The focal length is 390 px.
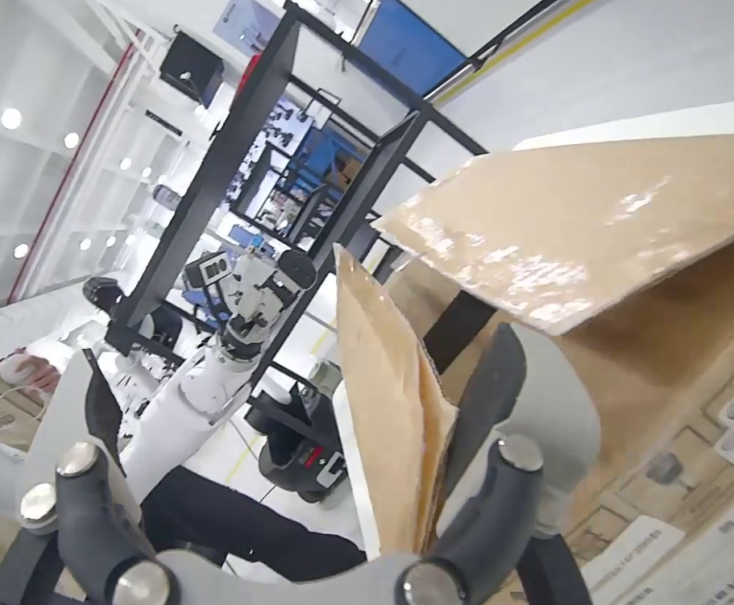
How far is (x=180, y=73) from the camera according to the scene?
10.177 feet

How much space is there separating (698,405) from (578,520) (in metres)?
0.063

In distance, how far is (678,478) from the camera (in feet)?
0.550

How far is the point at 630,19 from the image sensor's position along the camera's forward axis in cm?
192.2

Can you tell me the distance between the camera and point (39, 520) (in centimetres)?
6.4

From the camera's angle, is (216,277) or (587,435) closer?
(587,435)

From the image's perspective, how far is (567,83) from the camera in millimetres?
2116

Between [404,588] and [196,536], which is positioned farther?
[196,536]

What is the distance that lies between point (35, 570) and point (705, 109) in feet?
1.927

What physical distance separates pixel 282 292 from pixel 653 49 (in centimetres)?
198.4

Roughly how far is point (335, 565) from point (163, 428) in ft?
2.491

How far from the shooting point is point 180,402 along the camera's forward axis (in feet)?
1.830

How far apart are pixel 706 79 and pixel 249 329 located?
1.689 metres

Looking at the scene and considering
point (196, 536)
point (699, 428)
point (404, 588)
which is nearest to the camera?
point (404, 588)

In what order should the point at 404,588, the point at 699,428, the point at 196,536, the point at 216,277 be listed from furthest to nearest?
the point at 196,536 > the point at 216,277 > the point at 699,428 > the point at 404,588

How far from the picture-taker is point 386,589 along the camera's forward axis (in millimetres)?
59

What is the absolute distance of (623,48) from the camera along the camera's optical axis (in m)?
1.861

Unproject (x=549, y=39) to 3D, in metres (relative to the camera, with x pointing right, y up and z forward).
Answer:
(1.147, 1.652, 2.612)

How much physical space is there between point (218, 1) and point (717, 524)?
3995 mm

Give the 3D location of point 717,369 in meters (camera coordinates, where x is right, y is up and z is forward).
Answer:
(0.127, -0.025, 0.156)

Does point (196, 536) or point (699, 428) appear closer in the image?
point (699, 428)

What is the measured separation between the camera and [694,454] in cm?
16.5

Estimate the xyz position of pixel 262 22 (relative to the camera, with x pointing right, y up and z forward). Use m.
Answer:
(-0.848, 2.267, 3.063)
